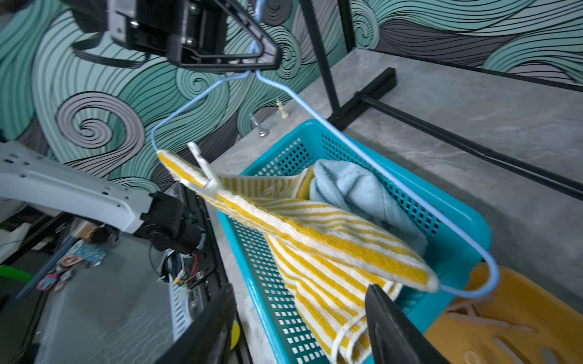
the surface at (375,92) camera distance (metres): 0.54
the surface at (236,334) depth value (metres): 0.34
the surface at (464,18) depth estimate (metres): 0.48
